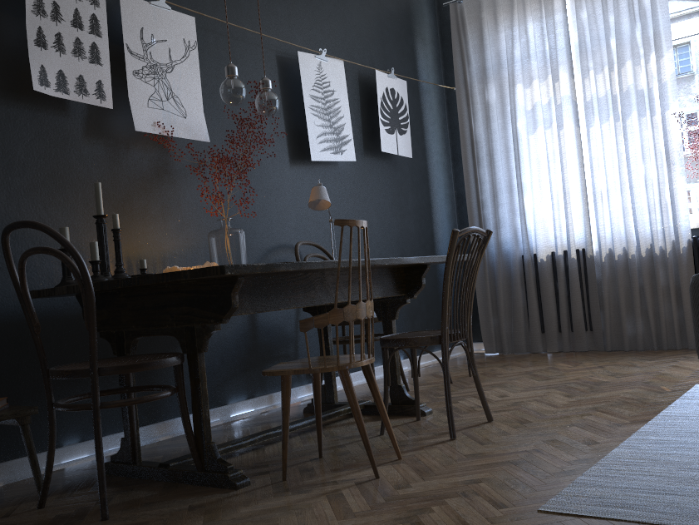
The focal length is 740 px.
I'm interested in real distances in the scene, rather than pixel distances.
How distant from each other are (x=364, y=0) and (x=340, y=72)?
82 cm

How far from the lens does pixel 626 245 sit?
5090 millimetres

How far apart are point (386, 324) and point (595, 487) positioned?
159 centimetres

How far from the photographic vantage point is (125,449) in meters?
2.76

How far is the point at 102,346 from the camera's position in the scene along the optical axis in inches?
128

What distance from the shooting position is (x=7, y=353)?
9.54 ft

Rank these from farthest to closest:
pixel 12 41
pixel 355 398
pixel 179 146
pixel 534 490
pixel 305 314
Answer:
pixel 305 314, pixel 179 146, pixel 12 41, pixel 355 398, pixel 534 490

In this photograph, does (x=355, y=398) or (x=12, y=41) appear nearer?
(x=355, y=398)

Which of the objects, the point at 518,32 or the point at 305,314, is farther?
the point at 518,32

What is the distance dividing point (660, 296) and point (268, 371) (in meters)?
3.43

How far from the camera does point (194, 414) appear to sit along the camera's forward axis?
253 centimetres

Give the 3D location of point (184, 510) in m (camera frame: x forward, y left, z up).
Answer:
(2.22, 0.50, -0.75)

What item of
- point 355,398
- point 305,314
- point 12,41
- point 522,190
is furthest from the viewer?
point 522,190

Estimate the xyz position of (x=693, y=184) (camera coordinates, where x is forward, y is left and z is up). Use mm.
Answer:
(5183, -2428, 551)

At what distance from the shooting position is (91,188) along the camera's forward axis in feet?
10.8

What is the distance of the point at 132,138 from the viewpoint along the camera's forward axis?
11.5 ft

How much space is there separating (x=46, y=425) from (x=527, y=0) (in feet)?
14.5

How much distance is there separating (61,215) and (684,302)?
3855mm

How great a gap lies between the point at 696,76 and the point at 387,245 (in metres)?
2.47

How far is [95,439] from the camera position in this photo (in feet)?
7.41

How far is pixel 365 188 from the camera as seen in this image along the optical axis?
16.5 ft

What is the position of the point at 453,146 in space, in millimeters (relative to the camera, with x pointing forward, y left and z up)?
(6054, -853, 955)

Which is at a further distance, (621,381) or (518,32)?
(518,32)
